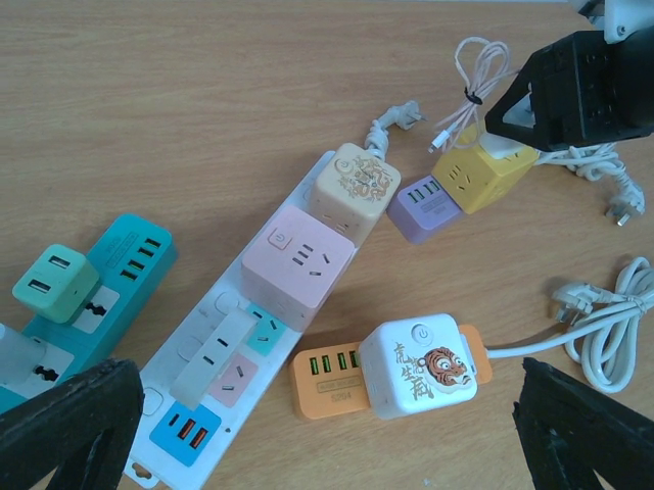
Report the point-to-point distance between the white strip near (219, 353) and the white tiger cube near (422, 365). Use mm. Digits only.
123

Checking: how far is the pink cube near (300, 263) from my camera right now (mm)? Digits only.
265

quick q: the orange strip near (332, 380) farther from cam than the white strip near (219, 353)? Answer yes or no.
Yes

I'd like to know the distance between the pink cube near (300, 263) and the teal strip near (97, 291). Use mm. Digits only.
152

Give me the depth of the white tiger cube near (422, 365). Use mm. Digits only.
247

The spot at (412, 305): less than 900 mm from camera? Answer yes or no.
Yes

